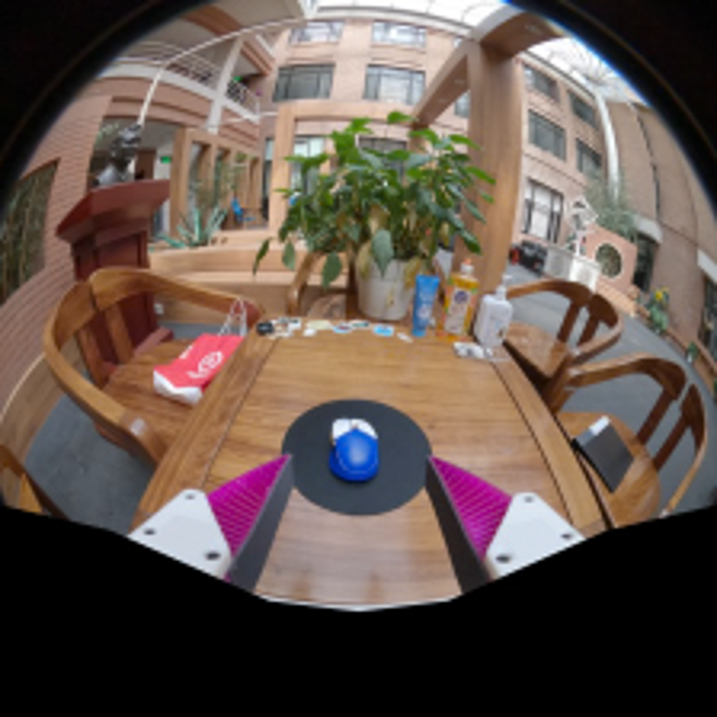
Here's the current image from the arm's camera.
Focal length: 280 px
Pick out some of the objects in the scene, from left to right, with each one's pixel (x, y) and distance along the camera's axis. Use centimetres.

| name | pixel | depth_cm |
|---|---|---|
| red and white bag | [184, 379] | 63.9 |
| wooden chair | [331, 305] | 132.8 |
| black round mat | [404, 449] | 38.8 |
| blue tube | [427, 286] | 65.3 |
| yellow bottle | [456, 321] | 68.0 |
| white pump bottle | [494, 315] | 66.3 |
| wooden chair | [542, 356] | 105.4 |

